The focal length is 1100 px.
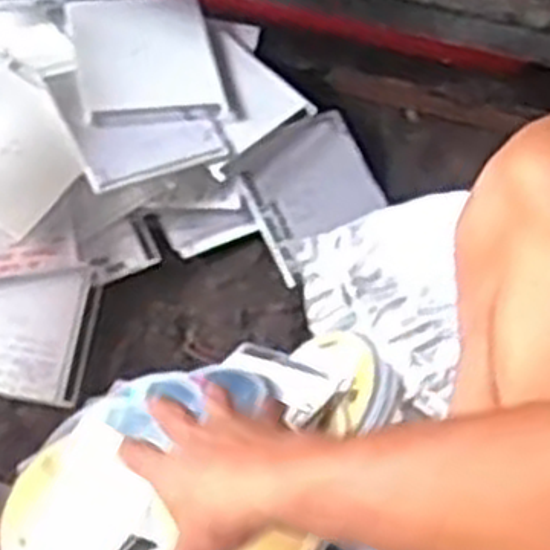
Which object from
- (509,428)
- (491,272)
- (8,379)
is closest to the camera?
(509,428)

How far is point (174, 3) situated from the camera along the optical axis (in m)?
0.990

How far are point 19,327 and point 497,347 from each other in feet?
1.493

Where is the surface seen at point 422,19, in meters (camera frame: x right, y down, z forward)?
(0.112, -0.196, 0.851)

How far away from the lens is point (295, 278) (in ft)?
2.999

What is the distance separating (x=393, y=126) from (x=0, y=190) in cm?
36.4

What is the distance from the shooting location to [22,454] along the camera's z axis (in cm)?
82.3

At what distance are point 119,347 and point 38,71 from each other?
0.844 ft

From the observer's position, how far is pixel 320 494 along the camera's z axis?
1.711 ft

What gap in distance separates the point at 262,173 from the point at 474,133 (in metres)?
0.212

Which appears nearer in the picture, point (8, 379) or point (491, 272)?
point (491, 272)

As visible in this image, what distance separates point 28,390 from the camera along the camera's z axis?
33.47 inches

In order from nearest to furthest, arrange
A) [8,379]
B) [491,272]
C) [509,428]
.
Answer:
[509,428], [491,272], [8,379]

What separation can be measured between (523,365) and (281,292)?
0.424m

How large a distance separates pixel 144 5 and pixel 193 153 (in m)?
0.159

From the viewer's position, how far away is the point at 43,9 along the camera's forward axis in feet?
3.237

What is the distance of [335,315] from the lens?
886 millimetres

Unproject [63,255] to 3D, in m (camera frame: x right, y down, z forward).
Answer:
(-0.173, -0.016, 0.885)

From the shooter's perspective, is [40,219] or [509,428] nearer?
[509,428]

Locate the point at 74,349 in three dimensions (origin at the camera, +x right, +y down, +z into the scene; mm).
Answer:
(-160, 59, 866)

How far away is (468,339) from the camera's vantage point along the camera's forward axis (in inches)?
21.62

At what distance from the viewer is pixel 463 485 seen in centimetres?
46.4
